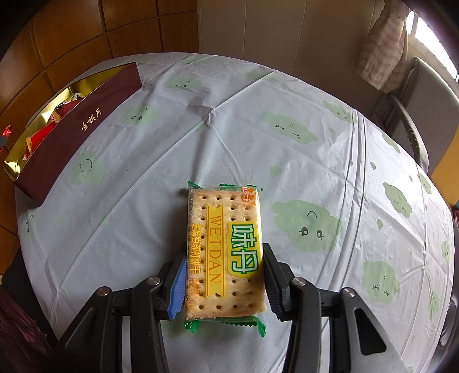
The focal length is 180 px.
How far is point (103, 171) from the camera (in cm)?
15.4
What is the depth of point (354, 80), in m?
0.663
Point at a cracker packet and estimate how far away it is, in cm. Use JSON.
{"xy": [225, 279], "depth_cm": 9.6}
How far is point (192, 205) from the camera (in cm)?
11.9
